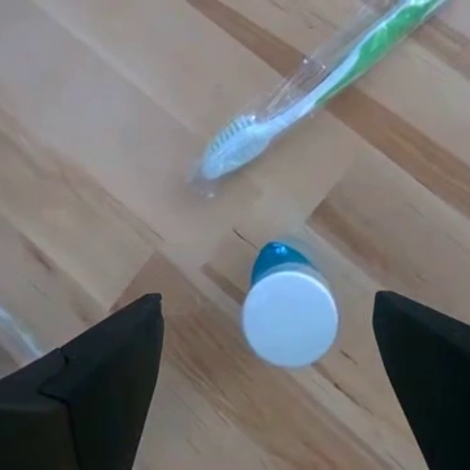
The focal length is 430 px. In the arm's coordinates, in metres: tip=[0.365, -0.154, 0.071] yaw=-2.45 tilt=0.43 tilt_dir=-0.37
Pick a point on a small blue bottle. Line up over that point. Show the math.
Small blue bottle: at (289, 311)
Spot straight below the gripper: (276, 307)
Offset right in the picture ~ 0.003 m
Offset up in the picture ~ 0.001 m
Picture right, in the arm's axes = (cos(yaw), sin(yaw)) = (cos(-2.45), sin(-2.45)) = (-0.770, -0.638)
Picture up, in the arm's axes = (-sin(yaw), cos(yaw)) = (0.638, -0.770)
Move = offset right * picture right + offset up * picture up = 0.003 * (-0.770, -0.638) + 0.001 * (0.638, -0.770) = (-0.002, -0.003) m
Target = tip + move = (0.365, -0.154) + (-0.002, -0.003) = (0.363, -0.157) m
Distance to move = sqrt((-0.002)**2 + (-0.003)**2) = 0.004 m
Lined up to begin with (within 0.02 m)? 0.004 < 0.02, so yes
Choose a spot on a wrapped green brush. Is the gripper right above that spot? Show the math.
Wrapped green brush: at (321, 89)
Spot straight below the gripper: (276, 307)
Offset right in the picture ~ 0.010 m
Offset up in the picture ~ 0.078 m
Picture right, in the arm's axes = (cos(yaw), sin(yaw)) = (cos(-2.45), sin(-2.45)) = (-0.770, -0.638)
Picture up, in the arm's axes = (-sin(yaw), cos(yaw)) = (0.638, -0.770)
Move = offset right * picture right + offset up * picture up = 0.010 * (-0.770, -0.638) + 0.078 * (0.638, -0.770) = (0.042, -0.066) m
Target = tip + move = (0.365, -0.154) + (0.042, -0.066) = (0.407, -0.220) m
Distance to move = sqrt(0.042**2 + (-0.066)**2) = 0.078 m
Lined up (within 0.02 m)? 0.078 >= 0.02, so no
